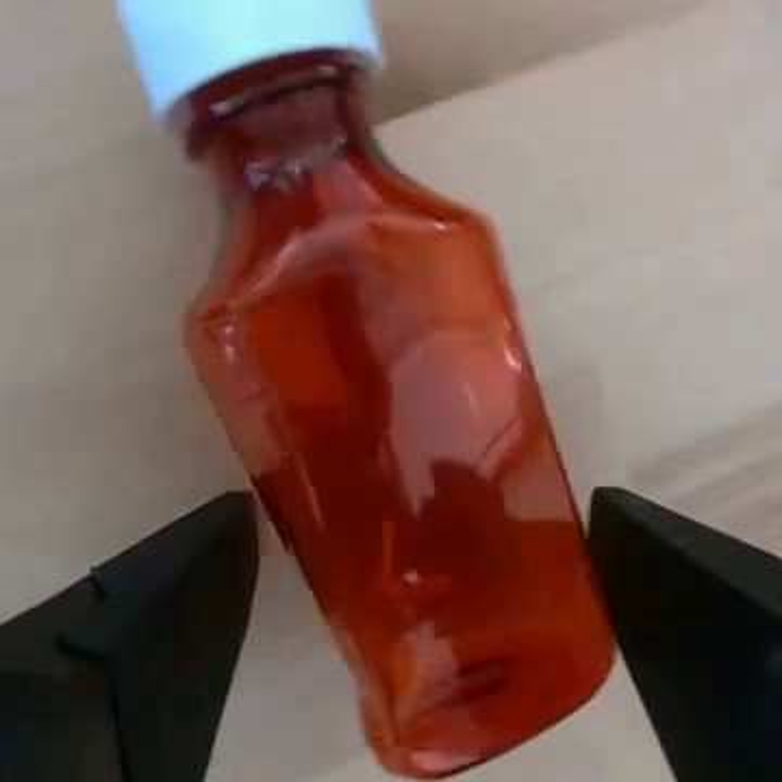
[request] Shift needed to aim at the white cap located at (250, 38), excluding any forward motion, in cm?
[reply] 2.2 cm left / 6.6 cm up
